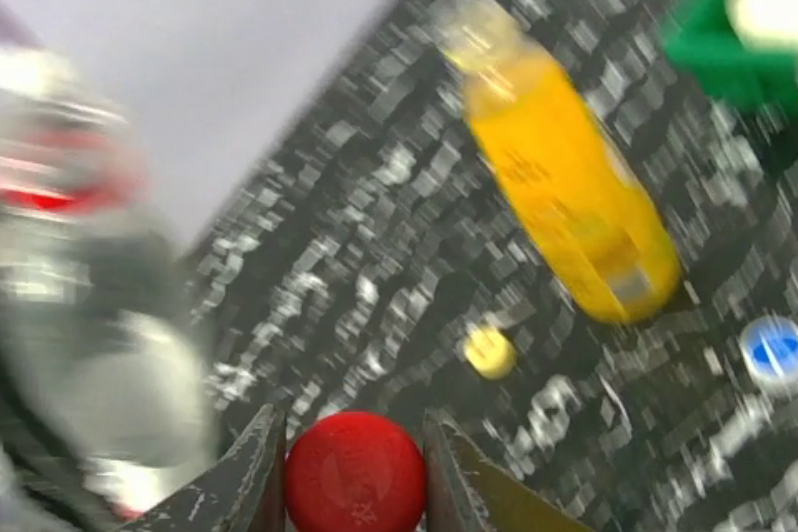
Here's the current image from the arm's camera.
Using depth, how far is the red cap at (x=354, y=469) from the yellow cap at (x=487, y=351)?
A: 33 centimeters
B: 56 centimeters
=> A
What gripper opening do I need for the yellow cap at (x=487, y=351)? No need to be exact.
=> 3 centimeters
Determine the physical width of the orange juice bottle at (x=593, y=225).
A: 4 centimeters
B: 8 centimeters
C: 5 centimeters
D: 11 centimeters
=> C
which is deeper the yellow cap at (x=487, y=351) or the orange juice bottle at (x=593, y=225)
A: the yellow cap
B: the orange juice bottle
=> A
How far is the red cap at (x=354, y=469) from where the picture was taken?
A: 8 centimeters
B: 13 centimeters
=> B
